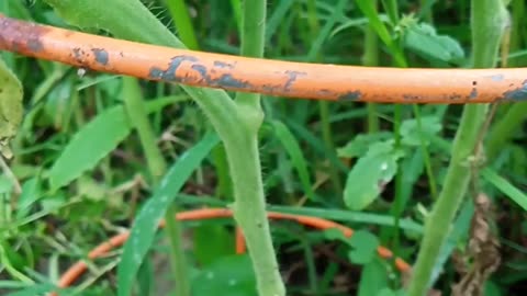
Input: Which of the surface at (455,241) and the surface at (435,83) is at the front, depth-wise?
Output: the surface at (435,83)
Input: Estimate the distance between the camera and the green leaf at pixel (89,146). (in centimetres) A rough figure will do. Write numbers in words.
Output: one hundred twelve centimetres
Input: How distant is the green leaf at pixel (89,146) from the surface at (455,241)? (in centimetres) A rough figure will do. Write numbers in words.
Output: twenty-six centimetres
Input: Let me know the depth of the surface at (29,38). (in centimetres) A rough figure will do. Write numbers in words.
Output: eighty-four centimetres
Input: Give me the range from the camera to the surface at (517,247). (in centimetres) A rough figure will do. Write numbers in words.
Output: one hundred twenty-three centimetres
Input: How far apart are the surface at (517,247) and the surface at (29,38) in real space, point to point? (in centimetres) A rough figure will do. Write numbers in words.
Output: fifty-two centimetres
